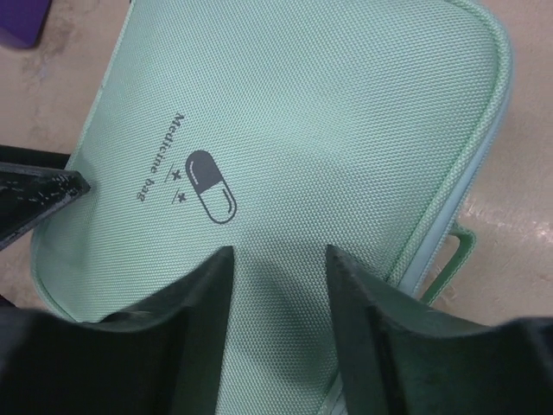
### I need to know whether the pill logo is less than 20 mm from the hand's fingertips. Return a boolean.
false

